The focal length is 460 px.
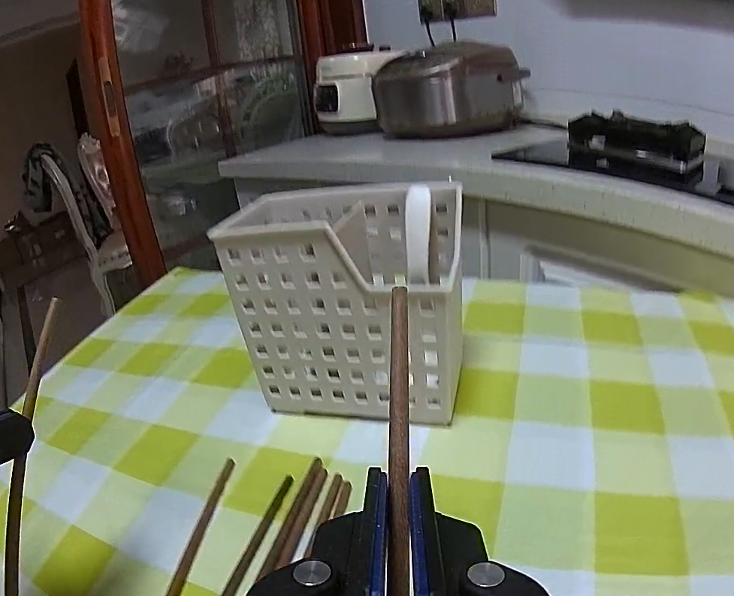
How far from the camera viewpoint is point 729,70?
2.219 ft

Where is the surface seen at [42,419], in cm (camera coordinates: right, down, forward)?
(-34.1, 11.0, 38.5)

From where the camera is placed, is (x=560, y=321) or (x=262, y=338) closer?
(x=262, y=338)

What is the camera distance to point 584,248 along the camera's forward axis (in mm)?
556

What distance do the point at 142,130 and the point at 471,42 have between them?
0.870 metres

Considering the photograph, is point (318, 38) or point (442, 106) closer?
point (442, 106)

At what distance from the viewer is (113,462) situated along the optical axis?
0.319 m

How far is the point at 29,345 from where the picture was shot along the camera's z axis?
96.73 inches

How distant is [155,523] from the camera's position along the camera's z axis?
259 mm

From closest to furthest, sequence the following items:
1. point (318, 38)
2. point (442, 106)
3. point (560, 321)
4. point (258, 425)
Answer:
point (258, 425)
point (560, 321)
point (442, 106)
point (318, 38)

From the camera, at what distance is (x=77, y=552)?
23.9 cm

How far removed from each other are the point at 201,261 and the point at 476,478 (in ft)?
4.176

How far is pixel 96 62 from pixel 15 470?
1.190 meters

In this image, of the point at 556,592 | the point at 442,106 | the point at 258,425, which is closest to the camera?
the point at 556,592

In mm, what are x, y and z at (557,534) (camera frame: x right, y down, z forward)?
(105, 128, 216)

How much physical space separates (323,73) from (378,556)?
1.245 m

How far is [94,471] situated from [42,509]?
59 millimetres

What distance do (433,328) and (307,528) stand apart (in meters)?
0.141

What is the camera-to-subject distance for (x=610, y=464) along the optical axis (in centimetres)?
25.4

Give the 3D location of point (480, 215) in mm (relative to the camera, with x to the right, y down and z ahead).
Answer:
(164, -125, 664)

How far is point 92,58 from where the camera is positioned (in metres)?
0.936

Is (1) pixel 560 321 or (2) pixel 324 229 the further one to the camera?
(1) pixel 560 321

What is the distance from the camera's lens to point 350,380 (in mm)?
310
